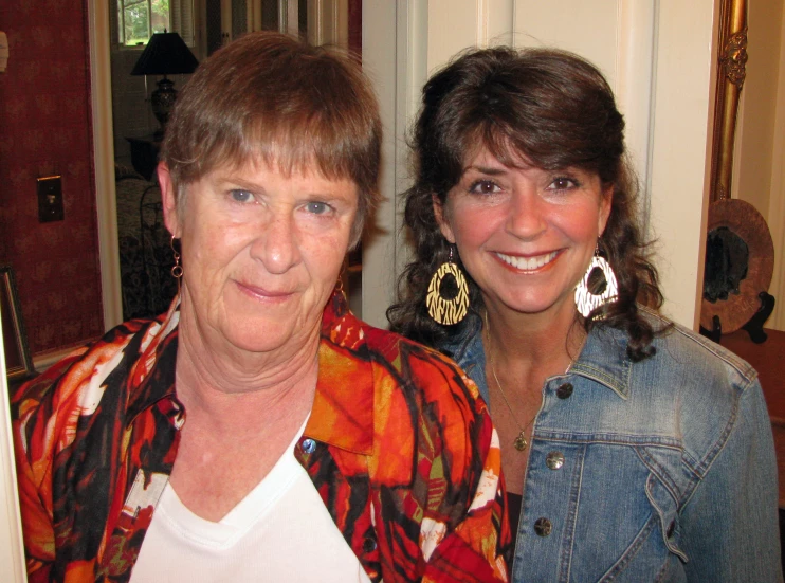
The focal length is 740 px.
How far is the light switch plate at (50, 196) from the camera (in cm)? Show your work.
Edge pixels: (48, 176), (51, 222)
Physical size ≈ 19.2 cm
Apparent size = √((51 − 48)² + (222 − 176)²) = 46 px
Depth = focal length × physical size / apparent size = 740 × 19.2 / 46 = 308.9 cm
